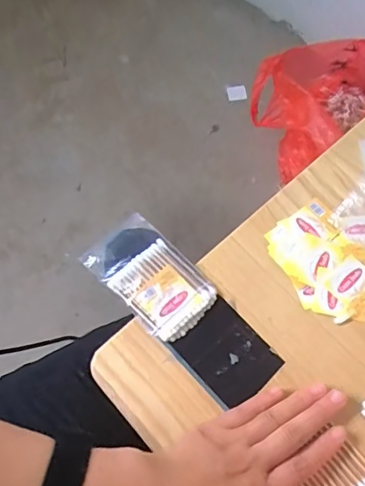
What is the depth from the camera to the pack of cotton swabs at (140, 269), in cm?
40.0
